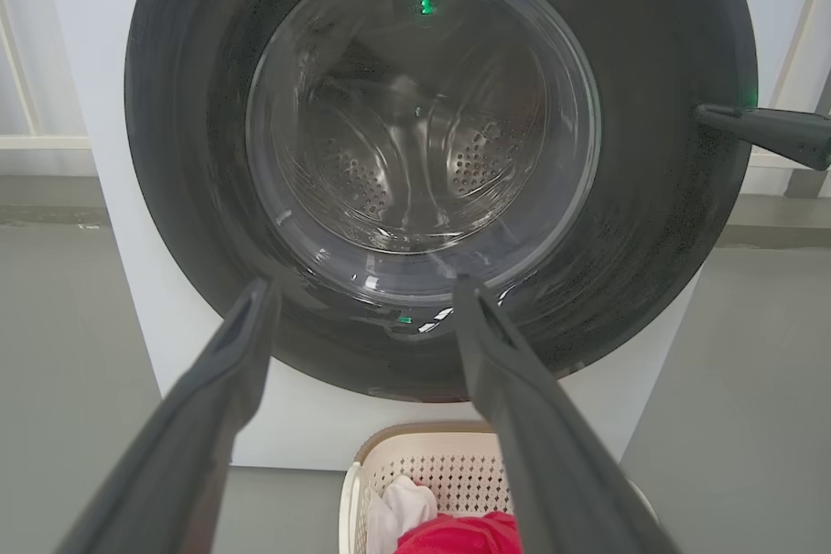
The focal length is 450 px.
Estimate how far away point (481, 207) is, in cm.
45.1
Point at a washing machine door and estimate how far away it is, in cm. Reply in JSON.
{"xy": [656, 80], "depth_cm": 32.4}
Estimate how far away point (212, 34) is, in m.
0.343
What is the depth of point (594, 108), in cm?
35.3
